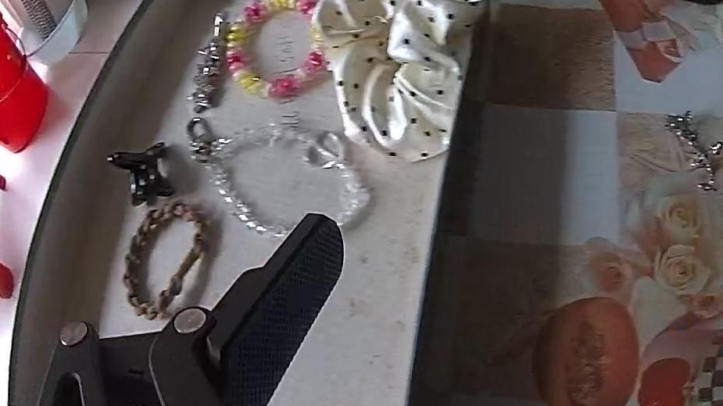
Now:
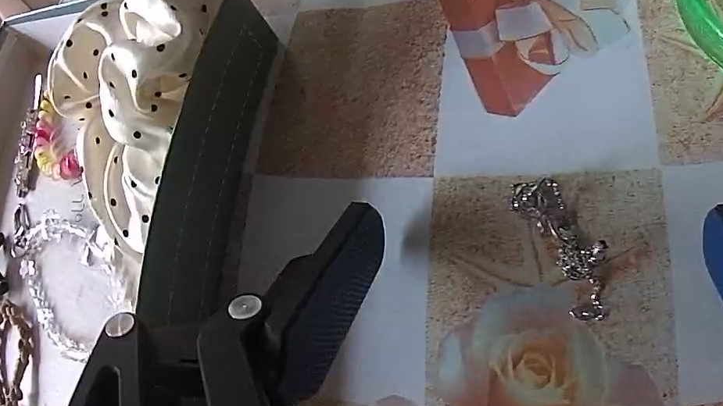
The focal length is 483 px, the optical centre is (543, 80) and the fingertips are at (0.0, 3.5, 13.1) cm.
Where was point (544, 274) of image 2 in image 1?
[683, 165]
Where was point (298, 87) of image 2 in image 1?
[510, 51]
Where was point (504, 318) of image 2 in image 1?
[663, 189]
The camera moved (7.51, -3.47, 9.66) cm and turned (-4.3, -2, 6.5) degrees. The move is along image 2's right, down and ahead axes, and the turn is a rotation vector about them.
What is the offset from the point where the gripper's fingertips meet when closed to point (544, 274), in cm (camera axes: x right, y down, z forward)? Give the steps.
In image 1: (683, 165)
Lens distortion: small
Without the rotation = (683, 165) rotated by (4.3, 2, -6.5) degrees = (707, 112)
Parallax in x = 707 − 544 = 163 px
Pixels from centre = 707 − 543 = 164 px
Depth = (focal length × move right − pixels from centre × move ahead) ÷ parallax = (483 × 7.51 − 164 × 9.66) ÷ 163 = (3627.33 − 1584.24) ÷ 163 = 2043.09 ÷ 163 = 12.5 cm
Right of the camera ≈ 0.0 cm
Down from the camera ≈ 5.4 cm
From the fingertips = (right, down, depth) − fingertips = (0.0, 5.4, 12.5) − (0.0, 3.5, 13.1) = (0.0, 1.9, -0.6) cm
Between the fingers? maybe
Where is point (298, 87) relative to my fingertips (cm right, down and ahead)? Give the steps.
In image 1: (510, 51)
Lens distortion: too large to triangulate
Depth by eye ≈ 15.3 cm
Right of the camera ≈ -8.5 cm
Down from the camera ≈ 0.2 cm
From the fingertips = (right, down, depth) − fingertips = (-8.5, 0.2, 15.3) − (0.0, 3.5, 13.1) = (-8.5, -3.3, 2.2) cm
Between the fingers? no
